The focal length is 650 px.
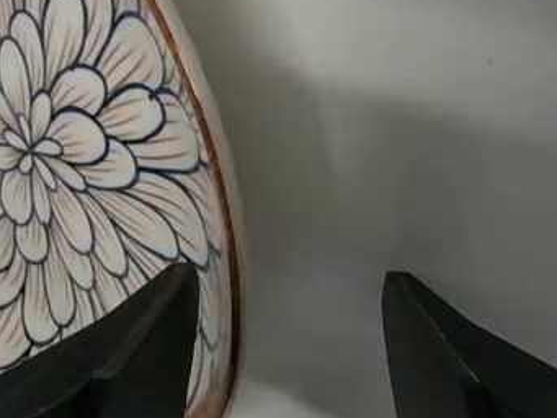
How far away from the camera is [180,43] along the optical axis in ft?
0.469

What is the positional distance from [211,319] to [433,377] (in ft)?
0.276

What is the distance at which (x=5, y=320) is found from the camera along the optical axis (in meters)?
0.236

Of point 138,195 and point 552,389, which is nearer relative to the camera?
point 552,389

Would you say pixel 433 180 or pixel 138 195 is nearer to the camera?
pixel 433 180

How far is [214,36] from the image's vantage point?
150 mm

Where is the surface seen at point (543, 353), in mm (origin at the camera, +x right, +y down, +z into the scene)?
(55, 30, 132)

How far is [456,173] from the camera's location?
0.419 ft

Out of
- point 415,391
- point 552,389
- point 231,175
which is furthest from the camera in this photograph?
point 231,175

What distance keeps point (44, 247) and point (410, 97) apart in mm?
142

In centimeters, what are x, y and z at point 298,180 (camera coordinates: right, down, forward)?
(0.5, -0.7, 15.2)

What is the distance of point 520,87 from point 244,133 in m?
0.066

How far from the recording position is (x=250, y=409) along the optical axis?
19.5 centimetres

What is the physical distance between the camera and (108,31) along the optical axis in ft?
0.529

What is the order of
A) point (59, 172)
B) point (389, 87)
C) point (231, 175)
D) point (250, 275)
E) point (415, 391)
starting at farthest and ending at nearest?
point (59, 172), point (250, 275), point (231, 175), point (389, 87), point (415, 391)

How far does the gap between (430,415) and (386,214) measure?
5.5cm

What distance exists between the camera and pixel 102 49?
0.165 meters

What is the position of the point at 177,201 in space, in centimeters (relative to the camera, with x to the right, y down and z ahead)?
(-2.7, -0.2, 17.1)

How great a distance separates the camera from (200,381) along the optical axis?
169 mm

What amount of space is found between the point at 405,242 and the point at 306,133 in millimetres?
33

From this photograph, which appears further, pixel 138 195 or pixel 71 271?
pixel 71 271

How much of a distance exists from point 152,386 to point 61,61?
0.354 feet

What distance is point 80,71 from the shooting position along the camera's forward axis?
17.3 centimetres
